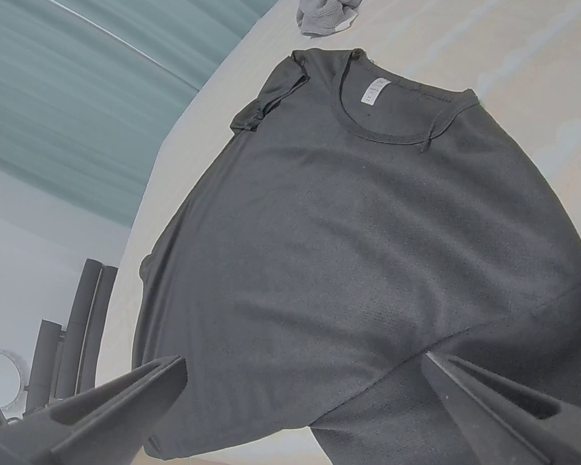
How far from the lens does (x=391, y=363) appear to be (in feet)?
0.421

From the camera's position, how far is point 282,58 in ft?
1.550

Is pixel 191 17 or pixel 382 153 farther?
pixel 191 17

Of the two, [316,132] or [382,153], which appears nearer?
[382,153]

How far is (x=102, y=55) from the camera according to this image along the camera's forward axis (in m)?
1.202

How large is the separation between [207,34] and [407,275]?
1.685 m

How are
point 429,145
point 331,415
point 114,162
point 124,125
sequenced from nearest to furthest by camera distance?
point 331,415 → point 429,145 → point 124,125 → point 114,162

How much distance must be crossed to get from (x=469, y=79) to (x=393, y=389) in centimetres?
22.1

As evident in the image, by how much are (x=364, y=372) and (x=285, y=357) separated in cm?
7.0

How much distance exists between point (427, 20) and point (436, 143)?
7.07 inches

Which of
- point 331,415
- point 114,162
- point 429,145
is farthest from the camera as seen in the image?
point 114,162

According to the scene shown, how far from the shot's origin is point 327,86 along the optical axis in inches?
11.46

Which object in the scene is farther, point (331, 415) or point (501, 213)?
point (331, 415)

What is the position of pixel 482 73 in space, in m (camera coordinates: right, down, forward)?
(0.146, -0.121, 0.151)

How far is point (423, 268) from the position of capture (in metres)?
0.138

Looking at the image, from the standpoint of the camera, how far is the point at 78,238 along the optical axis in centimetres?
201.1

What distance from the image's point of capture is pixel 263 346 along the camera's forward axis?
0.690 feet

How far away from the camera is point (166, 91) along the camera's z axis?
1471mm

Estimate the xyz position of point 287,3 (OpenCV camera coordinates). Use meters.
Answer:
(-0.016, -0.824, 0.757)

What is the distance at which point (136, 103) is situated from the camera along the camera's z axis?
4.920 feet

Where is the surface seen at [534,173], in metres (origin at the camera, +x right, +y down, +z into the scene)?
(0.133, -0.032, 0.108)

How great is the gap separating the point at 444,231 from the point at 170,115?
1.904m

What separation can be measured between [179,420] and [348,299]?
10.69 inches
